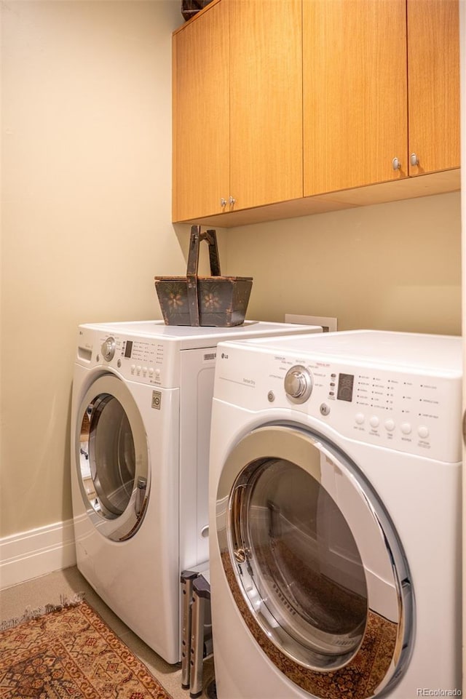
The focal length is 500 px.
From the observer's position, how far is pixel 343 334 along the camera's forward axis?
1.61 meters

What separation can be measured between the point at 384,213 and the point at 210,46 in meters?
1.07

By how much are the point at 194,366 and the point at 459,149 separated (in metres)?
0.94

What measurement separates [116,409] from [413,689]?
4.16 feet

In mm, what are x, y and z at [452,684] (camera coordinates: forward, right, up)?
(845, 374, -570)

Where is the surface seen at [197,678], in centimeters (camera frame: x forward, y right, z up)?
(143, -10, -95)

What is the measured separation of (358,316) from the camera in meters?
1.96

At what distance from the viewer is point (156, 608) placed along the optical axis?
1.53m

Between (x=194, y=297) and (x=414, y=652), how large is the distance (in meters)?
1.33

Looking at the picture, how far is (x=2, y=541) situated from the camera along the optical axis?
6.54 ft

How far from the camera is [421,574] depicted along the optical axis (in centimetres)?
87

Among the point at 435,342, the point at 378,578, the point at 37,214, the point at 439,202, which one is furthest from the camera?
the point at 37,214

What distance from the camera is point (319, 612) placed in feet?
3.74

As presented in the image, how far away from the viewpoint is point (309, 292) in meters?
2.17

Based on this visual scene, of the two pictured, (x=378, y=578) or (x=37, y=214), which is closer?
(x=378, y=578)

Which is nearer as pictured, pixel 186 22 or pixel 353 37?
pixel 353 37

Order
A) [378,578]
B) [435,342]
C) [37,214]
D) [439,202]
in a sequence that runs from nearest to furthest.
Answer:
1. [378,578]
2. [435,342]
3. [439,202]
4. [37,214]

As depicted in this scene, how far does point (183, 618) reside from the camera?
58.3 inches

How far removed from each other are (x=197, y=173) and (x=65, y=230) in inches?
25.0

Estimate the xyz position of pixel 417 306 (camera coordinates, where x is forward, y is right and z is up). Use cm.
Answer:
(175, 65, 15)

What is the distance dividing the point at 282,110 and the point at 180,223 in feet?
2.76

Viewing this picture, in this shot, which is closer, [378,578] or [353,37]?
[378,578]

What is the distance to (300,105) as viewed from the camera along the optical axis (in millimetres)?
1716
